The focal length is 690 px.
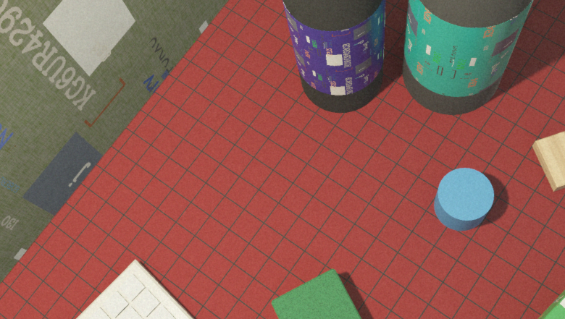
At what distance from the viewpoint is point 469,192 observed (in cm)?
55.5

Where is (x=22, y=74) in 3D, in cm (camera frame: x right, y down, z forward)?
(-25.9, -8.5, 69.5)

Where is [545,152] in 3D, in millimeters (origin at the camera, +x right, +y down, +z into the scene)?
(221, -5, 580)

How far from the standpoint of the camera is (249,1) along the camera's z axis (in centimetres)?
68.0

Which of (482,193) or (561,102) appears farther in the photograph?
(561,102)

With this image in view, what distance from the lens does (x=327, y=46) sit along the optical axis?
51.2 centimetres

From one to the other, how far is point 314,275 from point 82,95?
1.229 ft

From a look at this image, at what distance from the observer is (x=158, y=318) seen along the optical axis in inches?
22.55

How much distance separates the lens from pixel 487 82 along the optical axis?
56.3 centimetres

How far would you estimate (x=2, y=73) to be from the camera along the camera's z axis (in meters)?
0.670

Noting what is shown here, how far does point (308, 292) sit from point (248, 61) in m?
0.233

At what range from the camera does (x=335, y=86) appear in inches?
22.69

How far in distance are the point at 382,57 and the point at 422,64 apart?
0.135ft

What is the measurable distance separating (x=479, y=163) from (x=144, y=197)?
0.976 ft

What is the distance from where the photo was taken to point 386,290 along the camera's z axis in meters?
0.574

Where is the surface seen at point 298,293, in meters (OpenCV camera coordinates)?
(0.013, 0.106, 0.550)

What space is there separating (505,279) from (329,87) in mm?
214

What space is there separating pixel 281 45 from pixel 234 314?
0.834 ft

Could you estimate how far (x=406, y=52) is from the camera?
583 mm
